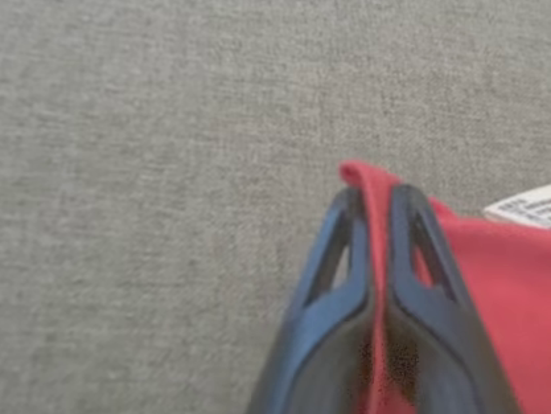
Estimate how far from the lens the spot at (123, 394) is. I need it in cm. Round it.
11 cm
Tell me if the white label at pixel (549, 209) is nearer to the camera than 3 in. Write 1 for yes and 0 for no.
0
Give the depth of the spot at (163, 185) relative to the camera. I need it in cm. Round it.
13 cm
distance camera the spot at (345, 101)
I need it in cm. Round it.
15 cm
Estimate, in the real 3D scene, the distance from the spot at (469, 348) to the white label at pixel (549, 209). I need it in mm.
77 mm
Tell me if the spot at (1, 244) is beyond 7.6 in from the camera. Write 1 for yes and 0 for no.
0
